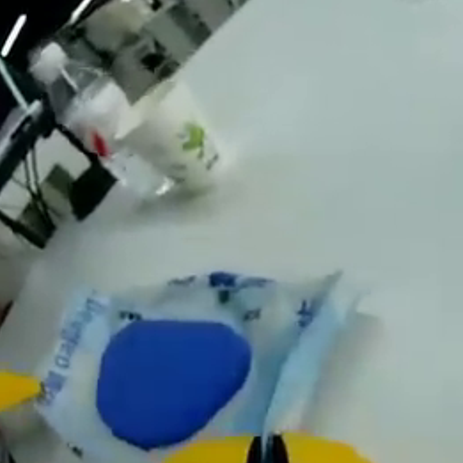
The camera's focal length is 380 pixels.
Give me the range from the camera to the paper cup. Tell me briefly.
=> Looks like 25.4cm.
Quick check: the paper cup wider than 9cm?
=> No
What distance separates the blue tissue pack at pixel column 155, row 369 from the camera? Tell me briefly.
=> 18.6cm from the camera.
